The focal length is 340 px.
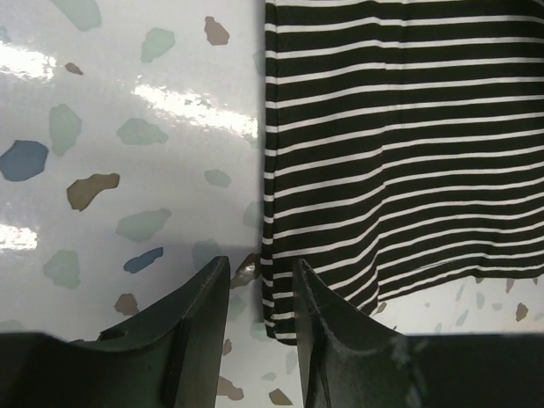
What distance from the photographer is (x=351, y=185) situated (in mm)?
162

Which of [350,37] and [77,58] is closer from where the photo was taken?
[77,58]

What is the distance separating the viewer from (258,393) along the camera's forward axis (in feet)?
0.579

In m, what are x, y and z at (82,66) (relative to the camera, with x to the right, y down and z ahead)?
(-0.064, -0.047, 0.117)

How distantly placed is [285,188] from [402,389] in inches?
4.91

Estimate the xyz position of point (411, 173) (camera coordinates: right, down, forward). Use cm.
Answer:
(7.4, -1.6, 18.0)

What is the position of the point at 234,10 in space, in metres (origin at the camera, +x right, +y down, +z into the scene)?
(-0.015, -0.075, 0.133)

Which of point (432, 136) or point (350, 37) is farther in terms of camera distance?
point (432, 136)

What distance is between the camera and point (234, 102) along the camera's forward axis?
0.141m

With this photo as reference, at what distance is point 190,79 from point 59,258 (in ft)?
0.271

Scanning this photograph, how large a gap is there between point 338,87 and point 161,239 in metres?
0.101

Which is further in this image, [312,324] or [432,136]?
[432,136]

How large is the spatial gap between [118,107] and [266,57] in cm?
6.1

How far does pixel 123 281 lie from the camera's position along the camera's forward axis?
0.137 meters

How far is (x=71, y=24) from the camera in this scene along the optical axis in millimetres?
113

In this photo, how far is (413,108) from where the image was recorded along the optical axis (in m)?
0.173

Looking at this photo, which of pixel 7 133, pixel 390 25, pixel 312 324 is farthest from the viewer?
pixel 390 25

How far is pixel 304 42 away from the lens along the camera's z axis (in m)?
0.144

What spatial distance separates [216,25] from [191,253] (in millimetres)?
91

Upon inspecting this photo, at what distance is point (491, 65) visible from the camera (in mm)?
180

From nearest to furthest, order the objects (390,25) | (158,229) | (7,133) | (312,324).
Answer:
(312,324) < (7,133) < (158,229) < (390,25)

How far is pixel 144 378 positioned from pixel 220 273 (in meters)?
0.071

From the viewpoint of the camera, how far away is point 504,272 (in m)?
0.226
